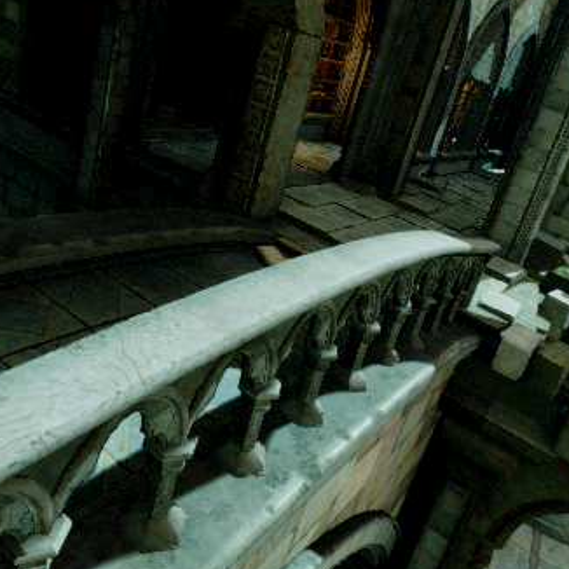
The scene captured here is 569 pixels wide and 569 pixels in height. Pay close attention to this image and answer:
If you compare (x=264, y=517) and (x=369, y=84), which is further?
(x=369, y=84)

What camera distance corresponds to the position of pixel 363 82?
11.7 meters

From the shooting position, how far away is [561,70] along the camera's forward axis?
9.34 m

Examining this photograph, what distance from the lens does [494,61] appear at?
1702cm

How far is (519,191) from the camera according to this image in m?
10.3

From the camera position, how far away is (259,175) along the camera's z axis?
8.76 metres

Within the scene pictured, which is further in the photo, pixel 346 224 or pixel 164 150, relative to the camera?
pixel 164 150

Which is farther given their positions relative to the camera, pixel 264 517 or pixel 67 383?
pixel 264 517

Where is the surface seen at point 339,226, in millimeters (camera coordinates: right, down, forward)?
(989, -1053, 9611)

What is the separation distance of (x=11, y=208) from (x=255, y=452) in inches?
458

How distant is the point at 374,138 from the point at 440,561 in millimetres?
8021

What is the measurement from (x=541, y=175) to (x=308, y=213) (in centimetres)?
447

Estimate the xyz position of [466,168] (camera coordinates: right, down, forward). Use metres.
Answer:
(6.46, -4.13, 18.84)

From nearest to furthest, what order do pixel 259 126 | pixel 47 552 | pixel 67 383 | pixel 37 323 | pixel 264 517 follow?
pixel 67 383
pixel 47 552
pixel 264 517
pixel 37 323
pixel 259 126

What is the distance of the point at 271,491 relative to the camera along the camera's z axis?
351cm

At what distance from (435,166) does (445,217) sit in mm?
4702

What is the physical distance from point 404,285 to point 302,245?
12.9 ft

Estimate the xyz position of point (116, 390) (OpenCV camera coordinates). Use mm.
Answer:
(-599, 369, 2147)

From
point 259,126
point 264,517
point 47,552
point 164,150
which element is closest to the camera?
point 47,552

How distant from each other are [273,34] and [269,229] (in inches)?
117

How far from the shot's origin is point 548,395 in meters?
6.75

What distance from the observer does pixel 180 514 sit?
3.16 meters

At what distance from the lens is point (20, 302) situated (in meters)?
5.20
